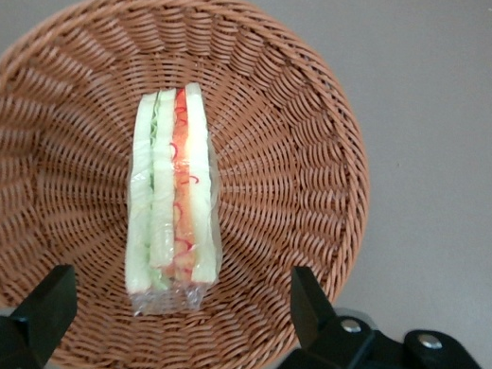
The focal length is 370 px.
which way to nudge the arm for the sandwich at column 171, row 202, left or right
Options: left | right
left
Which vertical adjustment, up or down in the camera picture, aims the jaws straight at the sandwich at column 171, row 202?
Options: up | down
up
